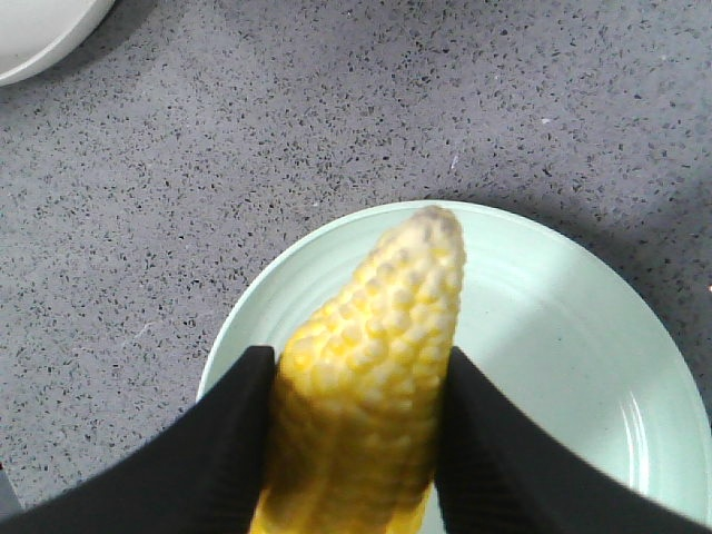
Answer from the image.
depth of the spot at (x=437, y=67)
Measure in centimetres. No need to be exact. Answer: 27
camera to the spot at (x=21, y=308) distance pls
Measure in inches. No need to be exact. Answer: 12
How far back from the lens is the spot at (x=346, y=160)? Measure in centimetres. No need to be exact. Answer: 27
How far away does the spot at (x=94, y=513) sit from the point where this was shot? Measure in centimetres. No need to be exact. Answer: 6
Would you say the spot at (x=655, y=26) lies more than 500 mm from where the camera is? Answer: No.
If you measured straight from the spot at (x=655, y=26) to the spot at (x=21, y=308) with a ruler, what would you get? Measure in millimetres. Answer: 350
